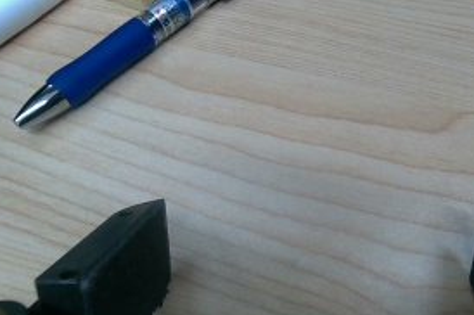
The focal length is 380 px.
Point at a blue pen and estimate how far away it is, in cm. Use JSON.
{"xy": [102, 57], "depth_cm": 12.8}
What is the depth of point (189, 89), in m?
0.13
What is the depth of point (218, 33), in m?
0.15
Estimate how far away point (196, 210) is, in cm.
11.1
